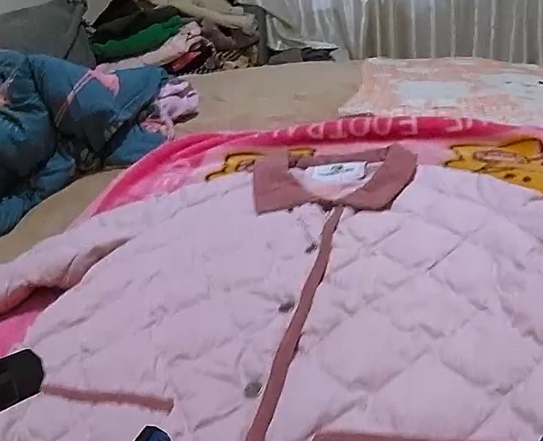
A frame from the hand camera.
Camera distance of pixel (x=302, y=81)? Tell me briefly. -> The distance between the lens and pixel (x=302, y=81) is 1480 millimeters.
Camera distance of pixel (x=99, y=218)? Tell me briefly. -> The distance between the lens and pixel (x=99, y=218) is 651 millimeters.
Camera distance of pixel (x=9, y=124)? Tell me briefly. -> The distance between the lens and pixel (x=9, y=124) is 877 millimeters.
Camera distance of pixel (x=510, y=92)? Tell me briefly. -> The distance between the lens and pixel (x=510, y=92) is 1109 millimeters.
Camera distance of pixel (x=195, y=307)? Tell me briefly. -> The distance between the lens and pixel (x=195, y=307) is 406 millimeters.
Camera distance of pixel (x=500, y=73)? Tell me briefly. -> The distance between the lens and pixel (x=500, y=73) is 1373 millimeters.
